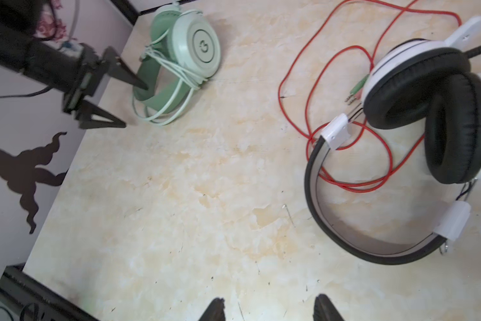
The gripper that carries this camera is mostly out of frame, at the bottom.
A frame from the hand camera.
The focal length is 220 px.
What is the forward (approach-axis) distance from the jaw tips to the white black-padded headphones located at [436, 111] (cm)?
17.6 centimetres.
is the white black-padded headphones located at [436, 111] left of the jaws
No.
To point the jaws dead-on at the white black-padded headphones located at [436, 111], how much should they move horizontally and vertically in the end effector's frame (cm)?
Right: 18.4 centimetres; up: 4.8 centimetres.
